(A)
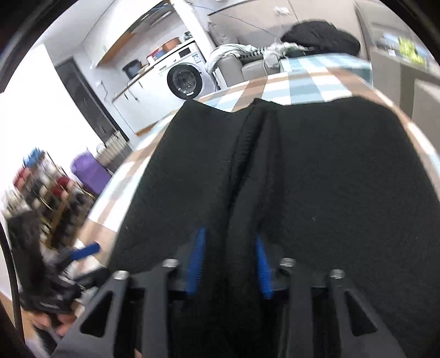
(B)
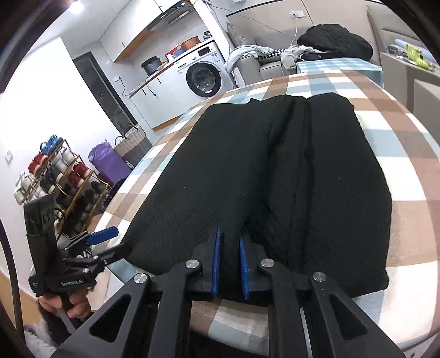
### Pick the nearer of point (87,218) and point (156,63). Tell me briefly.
point (87,218)

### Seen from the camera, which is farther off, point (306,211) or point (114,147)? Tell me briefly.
I'd go with point (114,147).

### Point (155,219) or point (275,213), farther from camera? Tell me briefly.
It would be point (155,219).

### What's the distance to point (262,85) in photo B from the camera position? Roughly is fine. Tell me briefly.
The depth is 19 inches.

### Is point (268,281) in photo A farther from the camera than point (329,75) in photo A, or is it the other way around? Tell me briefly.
My answer is point (329,75) in photo A.

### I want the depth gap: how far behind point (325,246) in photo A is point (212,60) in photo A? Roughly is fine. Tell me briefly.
Something like 48 inches.

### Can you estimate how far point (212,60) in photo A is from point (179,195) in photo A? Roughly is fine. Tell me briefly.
About 68 inches.

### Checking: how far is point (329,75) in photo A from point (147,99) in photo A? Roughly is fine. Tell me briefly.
About 100 inches, straight-line.

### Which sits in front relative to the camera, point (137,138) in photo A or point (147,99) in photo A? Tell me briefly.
Point (147,99) in photo A is nearer.

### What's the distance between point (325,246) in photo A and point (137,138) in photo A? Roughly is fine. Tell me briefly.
Around 116 inches, point to point.

